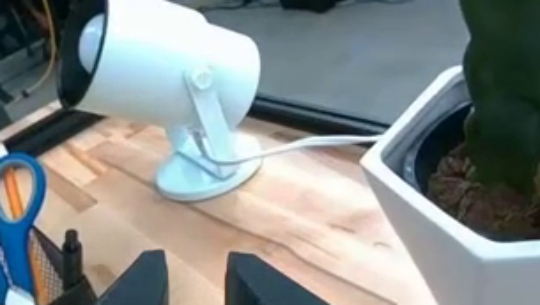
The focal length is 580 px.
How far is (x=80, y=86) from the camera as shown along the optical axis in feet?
1.512

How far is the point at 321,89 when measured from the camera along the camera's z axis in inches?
105.33

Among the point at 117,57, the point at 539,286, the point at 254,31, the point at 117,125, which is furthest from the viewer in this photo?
the point at 254,31

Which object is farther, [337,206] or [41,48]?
[41,48]

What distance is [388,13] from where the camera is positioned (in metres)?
3.295

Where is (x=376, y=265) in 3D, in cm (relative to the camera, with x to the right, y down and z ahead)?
(6.6, 7.2, 38.8)

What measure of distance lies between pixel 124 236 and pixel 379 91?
2132mm

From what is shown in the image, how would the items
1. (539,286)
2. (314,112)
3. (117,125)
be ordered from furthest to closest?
(117,125) > (314,112) > (539,286)

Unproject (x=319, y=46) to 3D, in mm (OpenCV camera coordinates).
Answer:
(237, -546, 3152)

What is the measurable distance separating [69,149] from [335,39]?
2.614 metres

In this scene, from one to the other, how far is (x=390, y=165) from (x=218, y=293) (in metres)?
0.200

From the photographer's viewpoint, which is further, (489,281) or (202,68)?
(202,68)

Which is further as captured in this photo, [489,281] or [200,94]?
[200,94]

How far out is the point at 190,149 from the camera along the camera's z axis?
55.1 cm

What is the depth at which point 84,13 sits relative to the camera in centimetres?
48.0

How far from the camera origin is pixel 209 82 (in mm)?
464

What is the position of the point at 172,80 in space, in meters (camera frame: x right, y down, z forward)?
(-0.078, -0.057, 0.452)

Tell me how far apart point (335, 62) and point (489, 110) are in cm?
271.6

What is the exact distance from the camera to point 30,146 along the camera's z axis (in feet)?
2.342

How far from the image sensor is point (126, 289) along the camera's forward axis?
83 millimetres

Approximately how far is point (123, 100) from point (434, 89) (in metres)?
0.253

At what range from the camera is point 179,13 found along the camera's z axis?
463 mm

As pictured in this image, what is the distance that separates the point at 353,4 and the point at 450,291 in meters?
3.519
